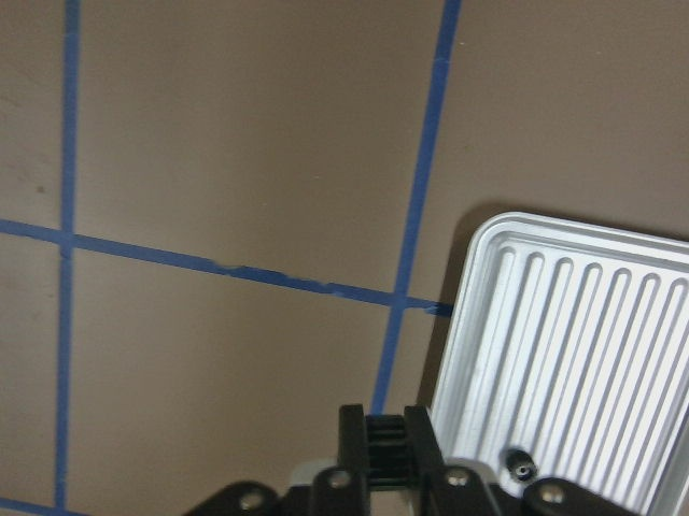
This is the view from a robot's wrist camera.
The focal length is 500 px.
pixel (x=69, y=471) or pixel (x=649, y=316) nearer to camera
That's pixel (x=649, y=316).
Depth of pixel (x=251, y=29) from the viewer? Measure in cm.
Roughly 31.8 centimetres from the viewpoint.
What is the depth value of pixel (x=659, y=400)? Measure in cm.
Somewhere near 36.6 centimetres.
Is the separation between pixel (x=411, y=240) and the camera under 20 centimetres?
No
Distance of pixel (x=168, y=470) from the lens? Measure in cm.
I'd estimate 40.3 centimetres.
the camera and pixel (x=584, y=442) less than 30 centimetres apart?
No
